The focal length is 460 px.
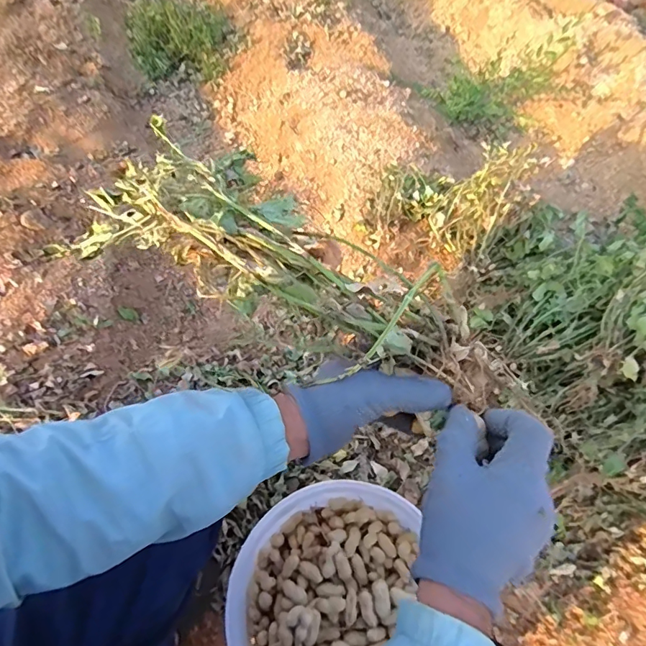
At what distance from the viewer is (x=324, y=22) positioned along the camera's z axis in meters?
1.481

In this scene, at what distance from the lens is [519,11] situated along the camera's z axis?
63.64 inches

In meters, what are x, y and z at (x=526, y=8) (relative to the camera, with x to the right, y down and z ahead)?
(0.723, -1.115, 1.620)

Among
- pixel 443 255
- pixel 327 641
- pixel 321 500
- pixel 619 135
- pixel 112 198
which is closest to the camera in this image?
pixel 112 198

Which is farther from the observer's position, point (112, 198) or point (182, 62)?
point (182, 62)

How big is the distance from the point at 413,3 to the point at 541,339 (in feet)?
5.812

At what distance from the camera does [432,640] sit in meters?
0.243

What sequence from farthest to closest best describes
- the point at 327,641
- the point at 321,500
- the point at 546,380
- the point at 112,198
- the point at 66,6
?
the point at 66,6 > the point at 546,380 > the point at 321,500 > the point at 327,641 > the point at 112,198

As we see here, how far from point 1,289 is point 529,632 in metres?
1.063

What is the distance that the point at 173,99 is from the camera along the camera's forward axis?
1447 mm

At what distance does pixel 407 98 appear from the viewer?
1326mm

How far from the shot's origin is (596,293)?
70.8 cm

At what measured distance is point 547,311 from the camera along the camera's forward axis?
727 mm

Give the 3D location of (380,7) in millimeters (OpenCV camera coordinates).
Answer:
(231, -1259, 1825)

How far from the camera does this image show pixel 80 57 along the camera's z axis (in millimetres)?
1457

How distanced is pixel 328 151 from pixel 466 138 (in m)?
0.464

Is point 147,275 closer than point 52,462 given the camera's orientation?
No

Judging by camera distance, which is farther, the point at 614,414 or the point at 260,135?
the point at 260,135

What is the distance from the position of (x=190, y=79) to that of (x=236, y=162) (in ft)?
4.594

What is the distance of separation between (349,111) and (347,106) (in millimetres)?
31

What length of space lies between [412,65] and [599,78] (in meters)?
0.590

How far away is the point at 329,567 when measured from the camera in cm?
53.5

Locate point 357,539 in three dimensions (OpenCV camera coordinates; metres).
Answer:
(0.043, 0.265, 0.560)
